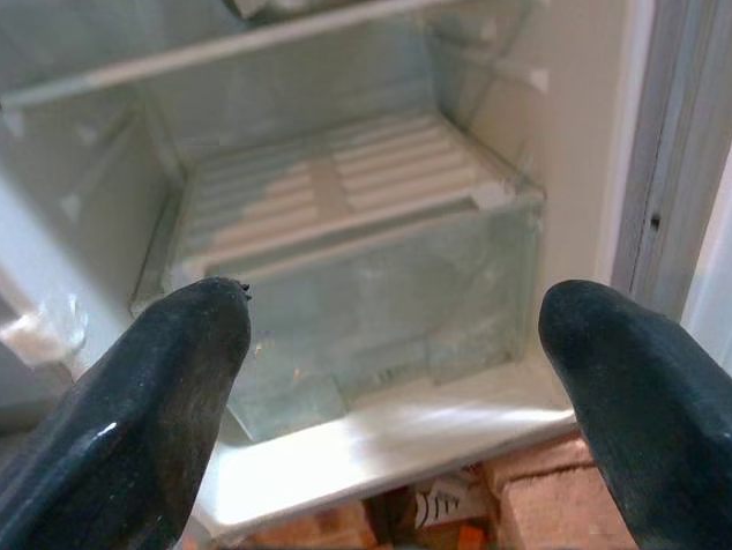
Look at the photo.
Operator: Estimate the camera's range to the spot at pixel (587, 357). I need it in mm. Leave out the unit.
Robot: 84
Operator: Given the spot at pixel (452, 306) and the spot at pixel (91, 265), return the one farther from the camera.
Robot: spot at pixel (452, 306)
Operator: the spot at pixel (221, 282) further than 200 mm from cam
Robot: no
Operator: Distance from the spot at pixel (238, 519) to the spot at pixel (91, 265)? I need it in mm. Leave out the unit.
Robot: 293
